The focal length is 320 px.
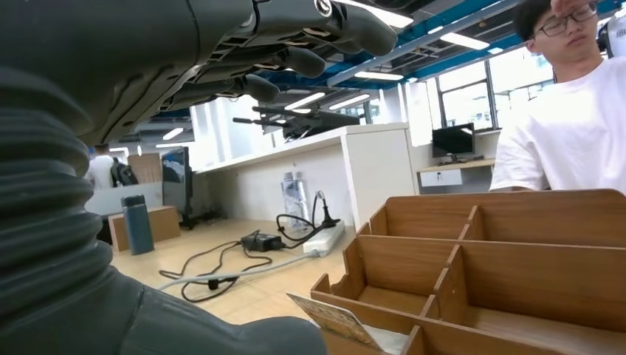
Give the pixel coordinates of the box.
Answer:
[510, 252]

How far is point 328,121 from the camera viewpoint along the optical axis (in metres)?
0.697
